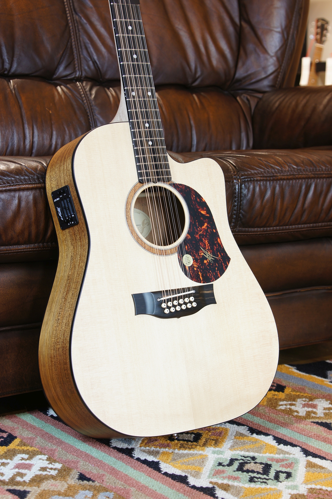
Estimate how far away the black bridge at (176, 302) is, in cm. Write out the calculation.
Opposite edges: (134, 308), (214, 297)
Real size ~ 13.0 cm
Apparent size = sqrt((214 - 134)**2 + (308 - 297)**2) = 81 px
Focal length ~ 1040 px
Depth = focal length * real size / apparent size = 1040 * 13.0 / 81 = 166.9 cm
